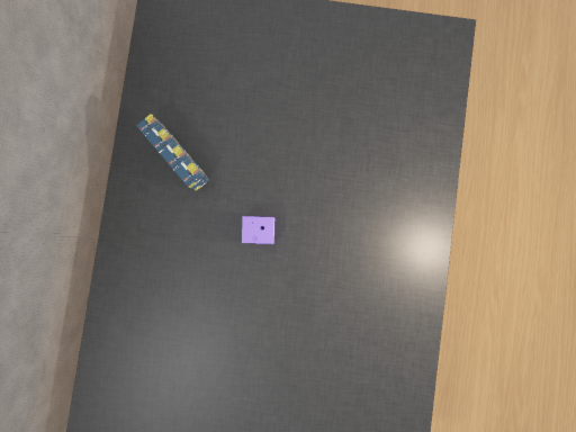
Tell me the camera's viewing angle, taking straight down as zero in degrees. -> 3
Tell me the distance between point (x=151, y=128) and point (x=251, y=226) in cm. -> 35.8
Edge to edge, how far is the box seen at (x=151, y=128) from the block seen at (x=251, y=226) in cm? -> 14.6
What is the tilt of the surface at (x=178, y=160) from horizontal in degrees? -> 1
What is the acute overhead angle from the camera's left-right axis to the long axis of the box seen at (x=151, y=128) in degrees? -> 49
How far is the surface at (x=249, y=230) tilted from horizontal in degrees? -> 1
